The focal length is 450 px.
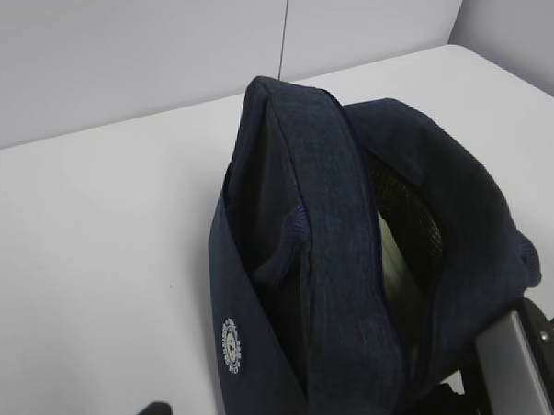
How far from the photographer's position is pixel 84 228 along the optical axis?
383 mm

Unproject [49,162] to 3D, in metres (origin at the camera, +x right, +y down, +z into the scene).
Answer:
(-0.214, -0.043, 0.430)

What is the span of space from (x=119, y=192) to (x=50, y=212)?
0.058m

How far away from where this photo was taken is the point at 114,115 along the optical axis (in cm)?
49.8

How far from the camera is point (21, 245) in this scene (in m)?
0.368

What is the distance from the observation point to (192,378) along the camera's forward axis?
0.309m

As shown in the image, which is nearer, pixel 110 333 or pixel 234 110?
pixel 110 333

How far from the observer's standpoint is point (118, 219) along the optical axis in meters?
0.390

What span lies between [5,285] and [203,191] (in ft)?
0.555

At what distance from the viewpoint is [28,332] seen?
32.3cm

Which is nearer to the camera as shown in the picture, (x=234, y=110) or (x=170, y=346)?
(x=170, y=346)

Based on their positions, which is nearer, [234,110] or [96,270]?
[96,270]

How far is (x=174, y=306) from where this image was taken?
1.122ft

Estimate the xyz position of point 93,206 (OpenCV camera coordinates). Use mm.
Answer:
(-160, -1, 398)

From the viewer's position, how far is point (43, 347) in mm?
318

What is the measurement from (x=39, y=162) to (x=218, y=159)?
0.166m
